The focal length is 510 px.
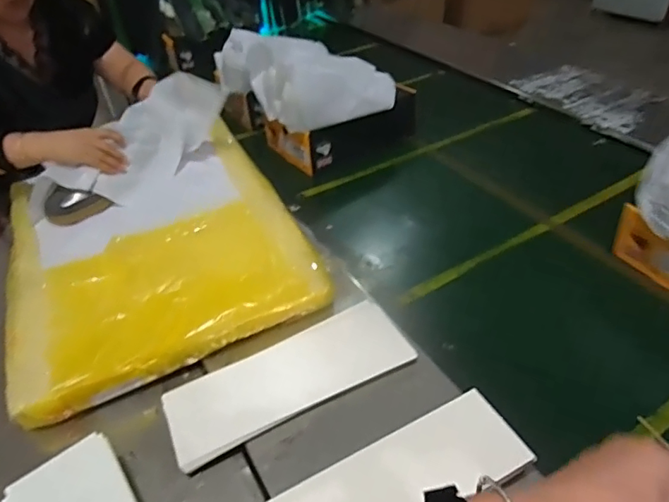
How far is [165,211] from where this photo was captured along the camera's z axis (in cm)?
105.8

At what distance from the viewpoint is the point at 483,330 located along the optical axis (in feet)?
2.865

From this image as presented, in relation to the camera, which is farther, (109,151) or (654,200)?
(109,151)

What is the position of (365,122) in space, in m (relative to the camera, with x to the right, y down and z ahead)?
(0.071, -0.293, 1.156)

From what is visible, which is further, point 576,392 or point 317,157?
point 317,157

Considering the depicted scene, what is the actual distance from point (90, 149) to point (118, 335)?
0.456 m

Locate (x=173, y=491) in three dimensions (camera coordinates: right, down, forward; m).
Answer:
(-0.191, 0.285, 0.602)

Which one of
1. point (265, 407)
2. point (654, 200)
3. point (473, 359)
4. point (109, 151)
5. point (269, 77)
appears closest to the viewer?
point (265, 407)

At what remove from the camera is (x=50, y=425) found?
2.193 feet

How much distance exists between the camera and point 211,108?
104.2 cm

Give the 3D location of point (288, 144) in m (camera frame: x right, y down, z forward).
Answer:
(-0.108, -0.248, 1.186)

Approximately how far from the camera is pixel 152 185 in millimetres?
1050

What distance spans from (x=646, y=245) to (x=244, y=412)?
2.201ft

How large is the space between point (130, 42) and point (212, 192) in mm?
1136

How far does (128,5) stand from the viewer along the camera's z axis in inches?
71.04

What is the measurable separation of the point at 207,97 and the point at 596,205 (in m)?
0.812

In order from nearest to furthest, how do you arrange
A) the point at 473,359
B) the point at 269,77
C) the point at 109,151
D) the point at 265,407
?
the point at 265,407
the point at 473,359
the point at 109,151
the point at 269,77

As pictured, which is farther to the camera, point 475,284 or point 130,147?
point 130,147

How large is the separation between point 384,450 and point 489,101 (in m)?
1.106

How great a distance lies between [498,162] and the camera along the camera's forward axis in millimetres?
1205

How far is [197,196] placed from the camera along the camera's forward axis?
108.2 cm

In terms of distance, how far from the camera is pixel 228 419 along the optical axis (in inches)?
25.15

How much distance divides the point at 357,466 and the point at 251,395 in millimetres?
176
